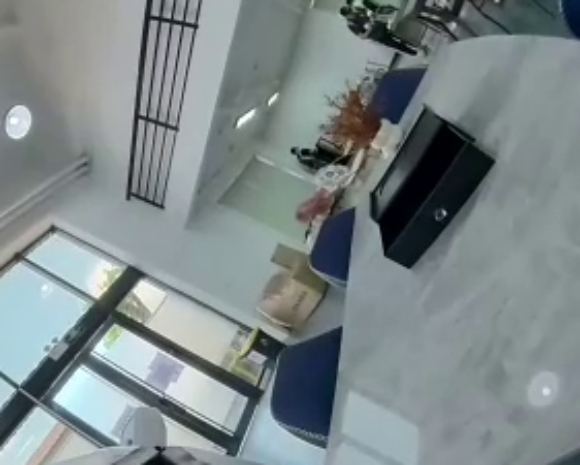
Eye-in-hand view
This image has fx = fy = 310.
**How far is it from point (1, 207) over to point (256, 193)?
A. 9.53 m B. 4.54 m**
B

**Say which is more distant from the camera: point (135, 397) or point (205, 387).
A. point (205, 387) B. point (135, 397)**
A

**So how far away from us is point (1, 207) in this picture?
A. 6.03 m B. 3.32 m**
B

